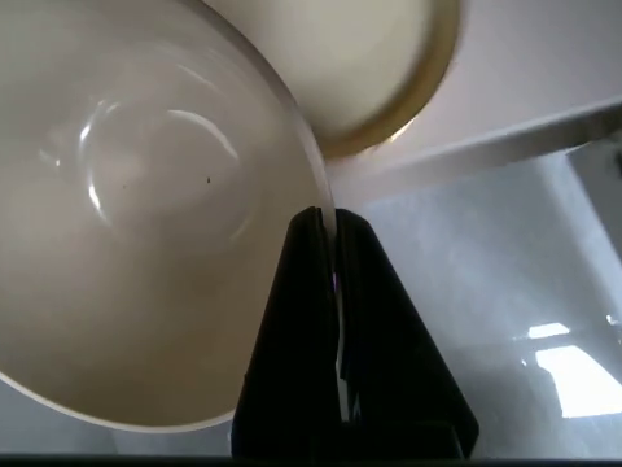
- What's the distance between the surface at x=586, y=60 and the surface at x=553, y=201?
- ~44.5 centimetres
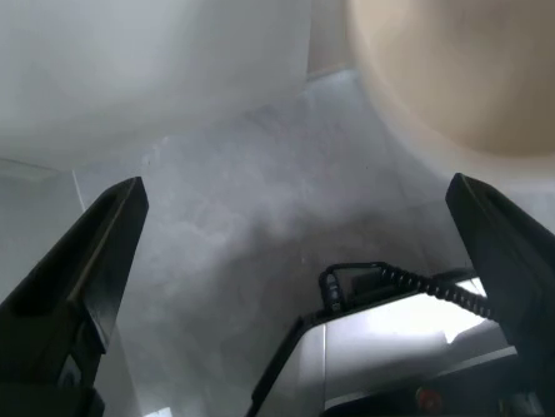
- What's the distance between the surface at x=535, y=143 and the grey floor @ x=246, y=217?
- ~55.1 centimetres
